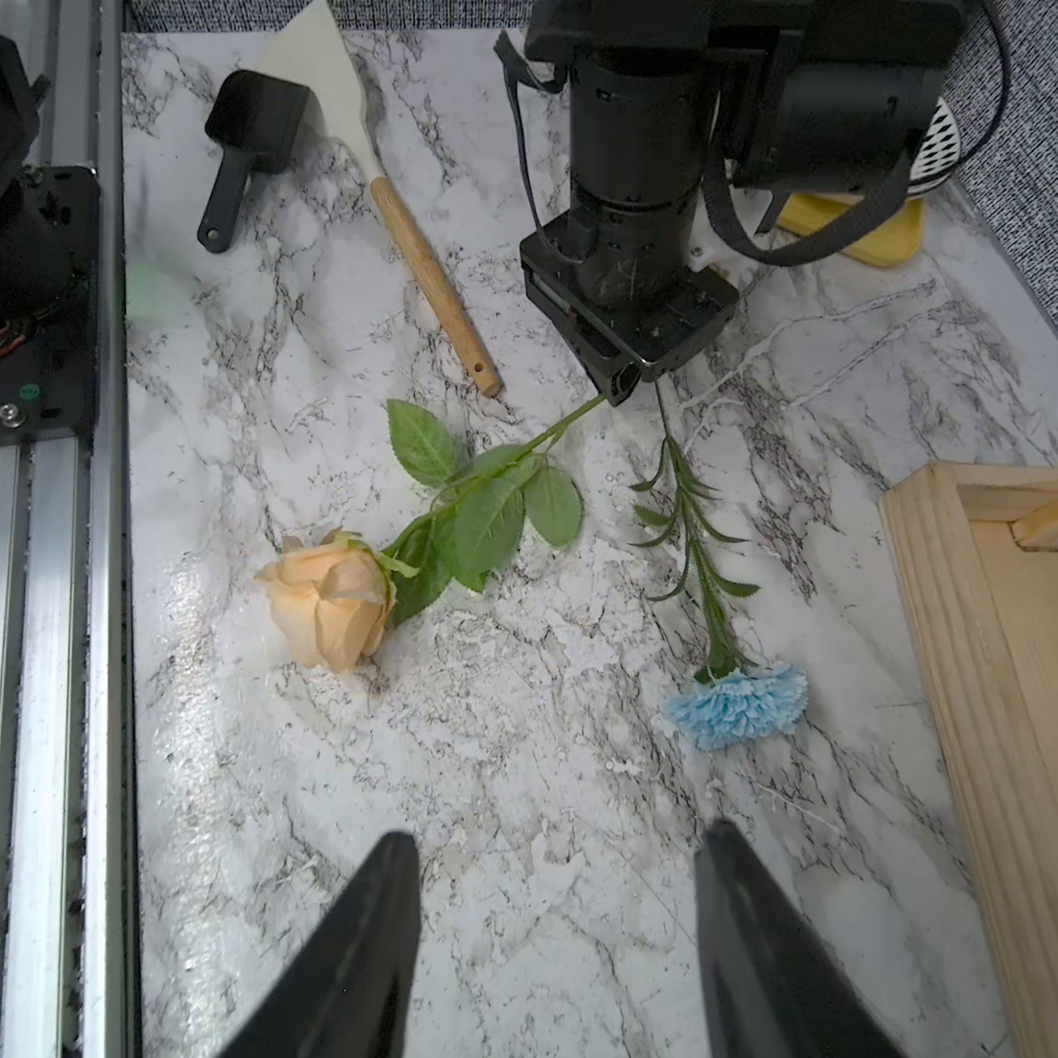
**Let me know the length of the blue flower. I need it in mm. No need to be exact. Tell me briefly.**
69 millimeters.

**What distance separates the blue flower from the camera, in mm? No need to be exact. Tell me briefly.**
It's roughly 303 millimeters from the lens.

